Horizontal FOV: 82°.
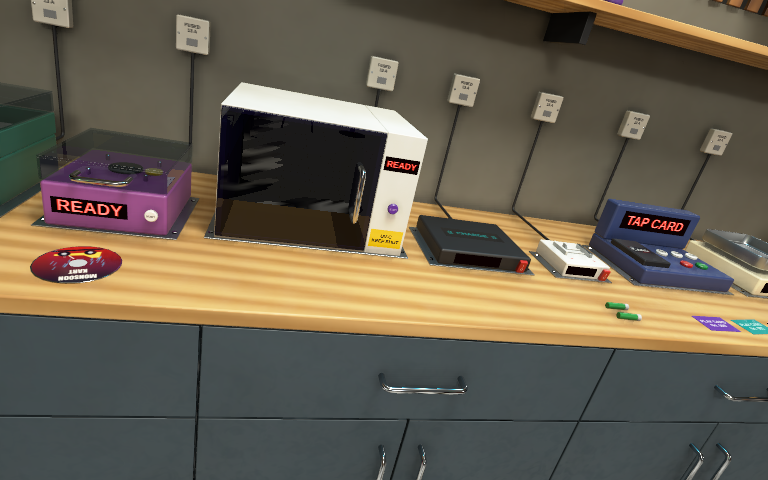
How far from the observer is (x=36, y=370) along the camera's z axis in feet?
2.154

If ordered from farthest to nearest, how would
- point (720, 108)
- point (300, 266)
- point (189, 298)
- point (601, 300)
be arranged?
1. point (720, 108)
2. point (601, 300)
3. point (300, 266)
4. point (189, 298)

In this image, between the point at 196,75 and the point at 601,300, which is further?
the point at 196,75

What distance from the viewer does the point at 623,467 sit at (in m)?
1.030

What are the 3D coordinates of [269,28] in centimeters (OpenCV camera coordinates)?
(-27.9, -51.5, 108.2)

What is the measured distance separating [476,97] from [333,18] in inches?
17.20

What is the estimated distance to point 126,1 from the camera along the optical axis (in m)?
1.009

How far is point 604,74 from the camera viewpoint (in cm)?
128.2

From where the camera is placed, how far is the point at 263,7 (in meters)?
1.061

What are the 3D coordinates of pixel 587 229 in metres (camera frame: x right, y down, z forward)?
(0.660, -0.034, 1.440)

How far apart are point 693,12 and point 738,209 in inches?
29.16

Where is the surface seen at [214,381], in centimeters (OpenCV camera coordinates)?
(-27.5, 23.0, 72.2)

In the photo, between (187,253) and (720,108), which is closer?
(187,253)

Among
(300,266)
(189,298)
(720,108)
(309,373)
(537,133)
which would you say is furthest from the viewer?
(720,108)

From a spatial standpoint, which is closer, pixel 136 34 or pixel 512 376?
pixel 512 376

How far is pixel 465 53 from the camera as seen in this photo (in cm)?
118.9

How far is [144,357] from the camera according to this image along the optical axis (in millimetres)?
679

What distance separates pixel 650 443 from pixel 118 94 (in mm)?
1498

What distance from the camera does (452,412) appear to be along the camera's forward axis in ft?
2.790

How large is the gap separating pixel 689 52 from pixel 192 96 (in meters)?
1.394

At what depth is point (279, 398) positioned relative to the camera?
76.1 centimetres

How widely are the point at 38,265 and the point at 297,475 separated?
573 millimetres

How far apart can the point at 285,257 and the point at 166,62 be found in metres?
0.612
